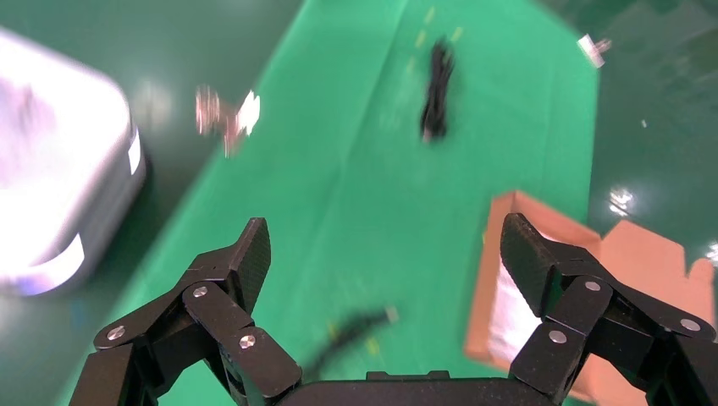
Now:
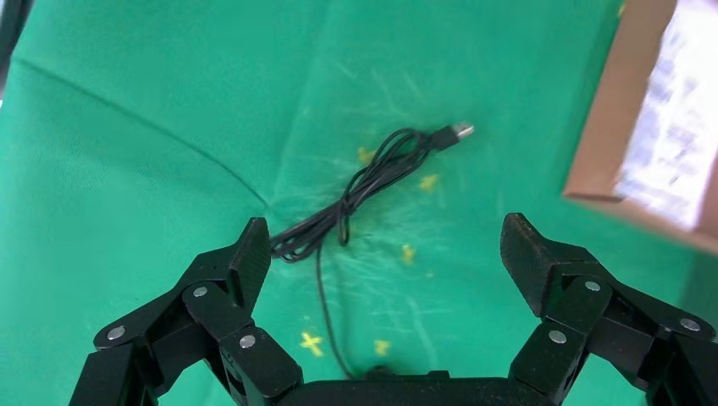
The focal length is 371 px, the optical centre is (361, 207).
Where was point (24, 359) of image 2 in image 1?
out of view
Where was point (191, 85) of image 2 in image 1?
hidden
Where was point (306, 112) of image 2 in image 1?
[298, 299]
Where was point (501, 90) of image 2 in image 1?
[419, 282]
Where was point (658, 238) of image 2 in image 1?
hidden
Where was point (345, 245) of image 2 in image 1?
hidden
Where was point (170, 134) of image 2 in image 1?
hidden
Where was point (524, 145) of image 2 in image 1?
[438, 317]
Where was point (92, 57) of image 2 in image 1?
[180, 270]
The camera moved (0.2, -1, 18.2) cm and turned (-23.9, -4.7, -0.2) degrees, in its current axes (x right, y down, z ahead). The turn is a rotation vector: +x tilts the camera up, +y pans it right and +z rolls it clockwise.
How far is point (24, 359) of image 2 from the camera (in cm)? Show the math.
In image 1: out of view, so can't triangulate
Estimated depth ≈ 23.5 cm
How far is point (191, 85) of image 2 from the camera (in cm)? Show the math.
In image 1: hidden, so can't triangulate
Estimated depth ≈ 24.3 cm
